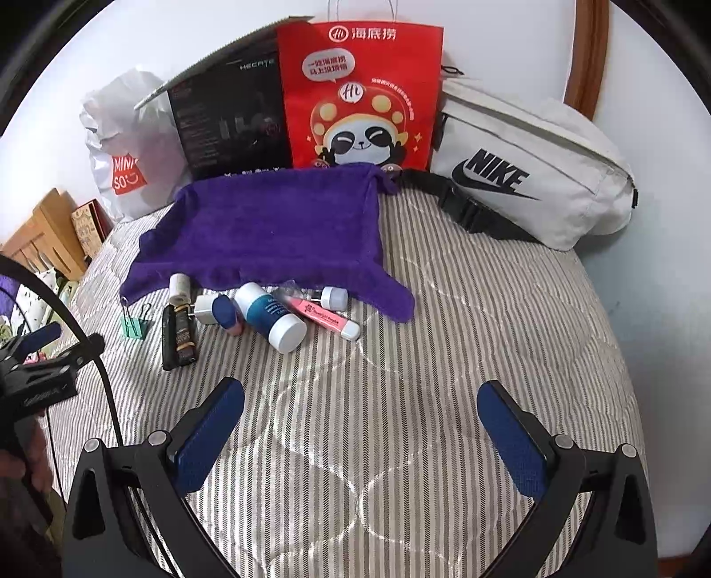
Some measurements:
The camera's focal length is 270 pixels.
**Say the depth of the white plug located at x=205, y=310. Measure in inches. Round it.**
It's roughly 10 inches from the lens.

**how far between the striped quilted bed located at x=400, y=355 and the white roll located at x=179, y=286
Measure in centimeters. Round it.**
About 26 centimeters, straight-line.

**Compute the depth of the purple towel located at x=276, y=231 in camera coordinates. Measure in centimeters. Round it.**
I'd say 35 centimeters.

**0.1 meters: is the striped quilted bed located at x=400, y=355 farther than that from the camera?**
Yes.

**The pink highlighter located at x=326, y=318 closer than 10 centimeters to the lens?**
No.

